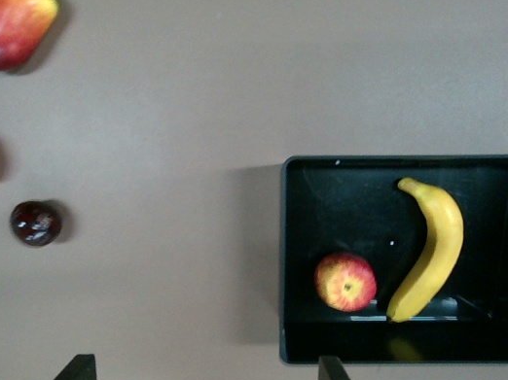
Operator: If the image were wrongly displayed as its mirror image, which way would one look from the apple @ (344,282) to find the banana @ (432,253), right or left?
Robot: left
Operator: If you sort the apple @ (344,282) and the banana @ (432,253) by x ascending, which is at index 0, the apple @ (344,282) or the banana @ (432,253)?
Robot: the apple
